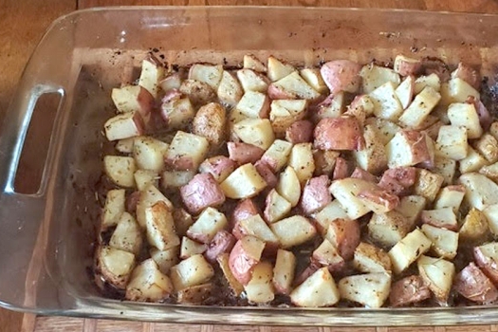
**Question:** Guess how far the diced roasted potato near <365, 288> is from the lens. Give it in centimeters. Use a full sentence.
**Answer:** From where the picture was taken, the diced roasted potato near <365, 288> is about 76.4 centimetres away.

**Question:** What's the depth of pixel <215, 211> in this frame (centimeters)? Use a full sentence.
**Answer:** The distance between the camera and pixel <215, 211> comes out to 79.6 centimetres.

**Question:** Depth to pixel <452, 41>, please. Give it in centimeters. Use a full sentence.
**Answer:** As far as I can tell, pixel <452, 41> is 88.6 centimetres from the camera.

**Question:** Can you estimate how far pixel <90, 276> is from the diced roasted potato near <365, 288> (centimeters)? Use a full sentence.
**Answer:** The actual distance between the diced roasted potato near <365, 288> and pixel <90, 276> is close to 19.3 centimetres.

